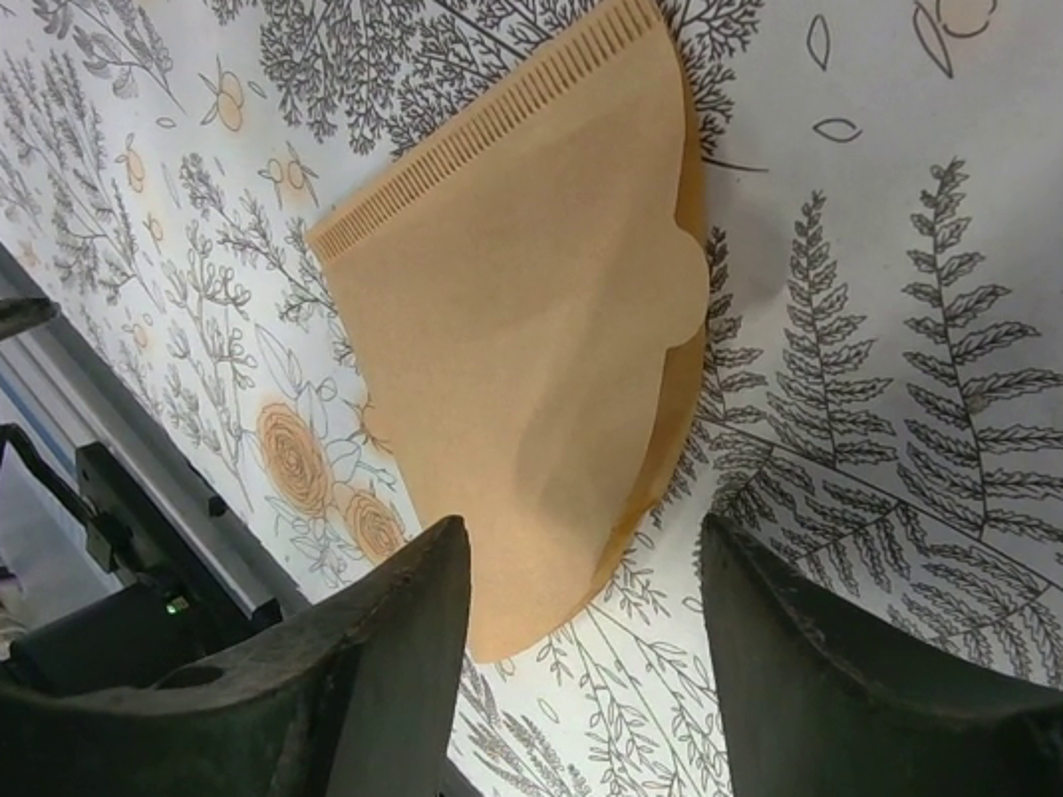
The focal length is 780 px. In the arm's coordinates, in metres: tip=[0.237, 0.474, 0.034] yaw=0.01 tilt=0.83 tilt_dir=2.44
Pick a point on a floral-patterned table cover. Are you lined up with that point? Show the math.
Floral-patterned table cover: at (960, 400)
Spot straight below the gripper: (628, 511)
Error right in the image ~ 0.058 m
Error up in the image ~ 0.035 m
Image right, in the arm's axes = (cos(yaw), sin(yaw)) = (cos(0.01), sin(0.01)) = (1.000, 0.010)
Image up, in the arm's axes = (-sin(yaw), cos(yaw)) = (-0.010, 1.000)
Move = error right * image right + error up * image up = 0.058 * (1.000, 0.010) + 0.035 * (-0.010, 1.000) = (0.058, 0.036) m
Goal = tip + move = (0.237, 0.474) + (0.058, 0.036) = (0.295, 0.510) m
Distance to move = sqrt(0.058**2 + 0.036**2) = 0.068 m
Lined up (within 0.02 m)? 0.068 >= 0.02, so no
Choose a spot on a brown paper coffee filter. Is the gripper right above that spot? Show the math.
Brown paper coffee filter: at (517, 279)
Spot straight below the gripper: (628, 511)
Error right in the image ~ -0.028 m
Error up in the image ~ 0.044 m
Image right, in the arm's axes = (cos(yaw), sin(yaw)) = (cos(0.01), sin(0.01)) = (1.000, 0.010)
Image up, in the arm's axes = (-sin(yaw), cos(yaw)) = (-0.010, 1.000)
Move = error right * image right + error up * image up = -0.028 * (1.000, 0.010) + 0.044 * (-0.010, 1.000) = (-0.028, 0.044) m
Goal = tip + move = (0.237, 0.474) + (-0.028, 0.044) = (0.209, 0.518) m
Distance to move = sqrt((-0.028)**2 + 0.044**2) = 0.052 m
Lined up (within 0.02 m)? 0.052 >= 0.02, so no
